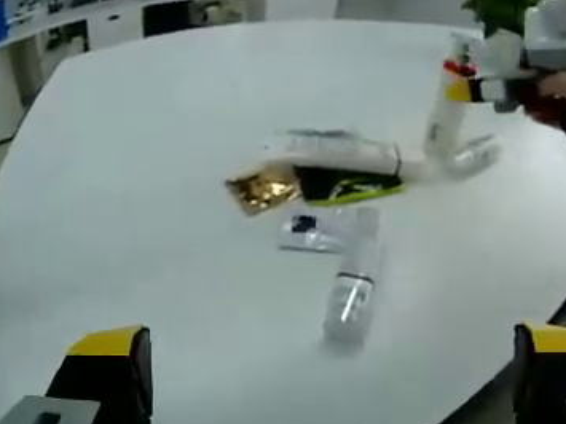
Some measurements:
how far away is point column 373, row 410 from the camera in this shot
Answer in centimeters.
~19.1 cm.

Compute the depth of point column 88, row 177 in camera coordinates. Answer in centimeters.
~37.8 cm.

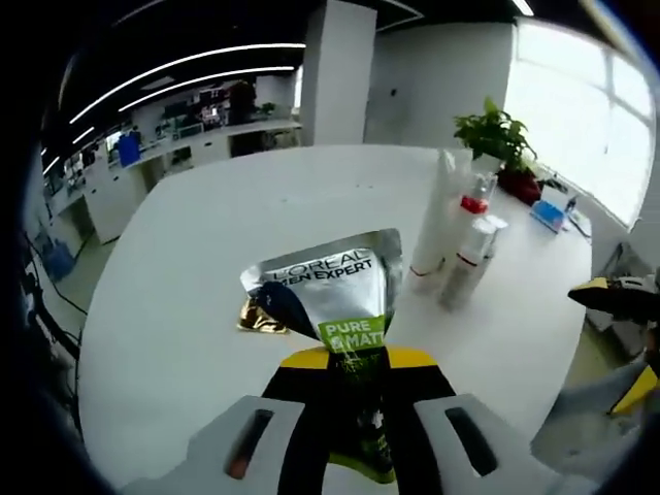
how far away is point column 508, row 150 from the camera in this shot
Answer in centimeters.
~63.5 cm.

Compute the depth of point column 298, row 188 in camera coordinates. Answer in centimeters.
~52.9 cm.

